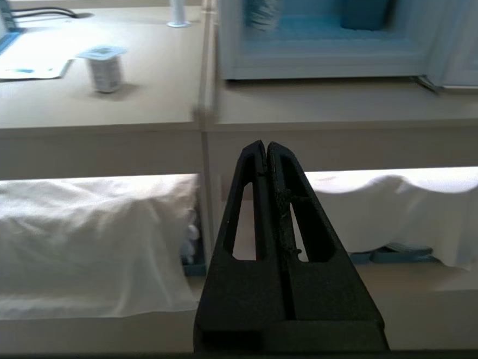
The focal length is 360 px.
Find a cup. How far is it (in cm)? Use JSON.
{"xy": [105, 68], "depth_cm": 57.1}
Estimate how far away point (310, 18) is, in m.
0.743
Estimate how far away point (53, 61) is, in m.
0.704
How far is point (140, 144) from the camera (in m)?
0.544
